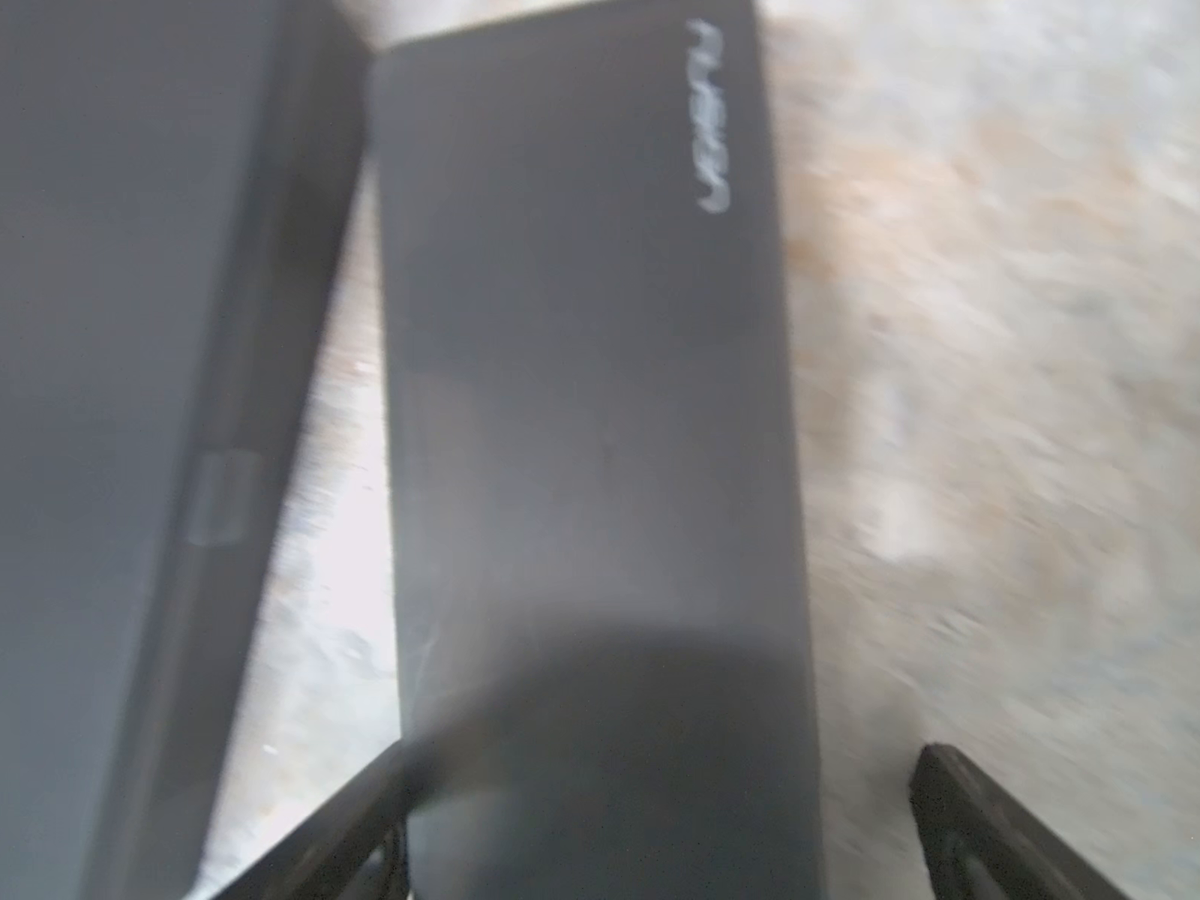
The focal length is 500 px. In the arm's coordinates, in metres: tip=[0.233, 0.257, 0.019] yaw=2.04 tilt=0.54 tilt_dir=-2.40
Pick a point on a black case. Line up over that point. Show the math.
Black case: pixel (169, 123)
Spot straight below the gripper: (687, 728)
Gap right in the image ≈ -0.101 m
Gap up in the image ≈ 0.114 m
Image right, in the arm's axes = (cos(yaw), sin(yaw)) = (cos(2.04), sin(2.04)) = (-0.452, 0.892)
Image up, in the arm's axes = (-sin(yaw), cos(yaw)) = (-0.892, -0.452)
Move = gap right · image right + gap up · image up = -0.101 · (-0.452, 0.892) + 0.114 · (-0.892, -0.452) = (-0.056, -0.142) m
New position = tip + move = (0.233, 0.257) + (-0.056, -0.142) = (0.177, 0.115) m
Length of the move = √((-0.056)² + (-0.142)²) = 0.153 m
Lined up to begin with (within 0.02 m)? 0.153 ≥ 0.02, so no
